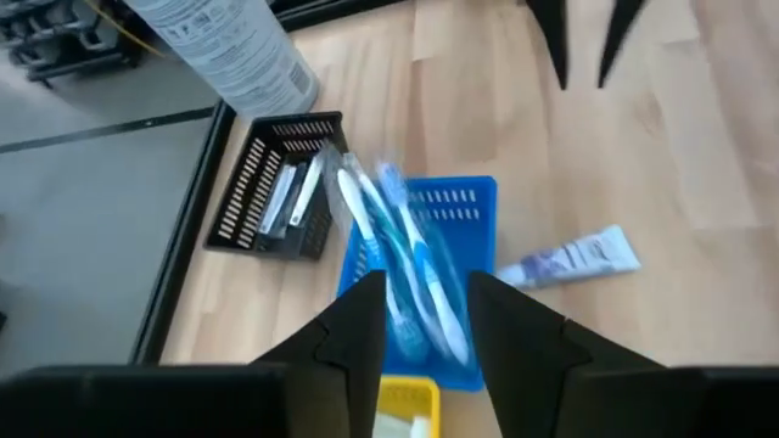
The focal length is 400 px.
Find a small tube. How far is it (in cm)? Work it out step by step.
Pixel: (597, 256)
Endpoints: (500, 269), (630, 246)
Apparent span = sqrt((630 - 500)**2 + (269 - 246)**2) = 132 px
True span ~ 9.7 cm
Distance from the camera = focal length * true span / apparent span = 400 * 9.7 / 132 = 29.4 cm
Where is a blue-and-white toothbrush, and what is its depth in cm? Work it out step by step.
Pixel: (393, 184)
Endpoints: (384, 163), (465, 364)
Apparent span = sqrt((465 - 384)**2 + (364 - 163)**2) = 217 px
True span ~ 15.9 cm
Distance from the camera = focal length * true span / apparent span = 400 * 15.9 / 217 = 29.3 cm
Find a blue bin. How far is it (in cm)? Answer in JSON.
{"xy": [458, 200], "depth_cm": 32.5}
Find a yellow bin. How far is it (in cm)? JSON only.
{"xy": [409, 394], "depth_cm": 27.4}
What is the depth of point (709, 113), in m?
0.321
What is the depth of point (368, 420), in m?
0.080
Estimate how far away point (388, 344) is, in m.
0.311
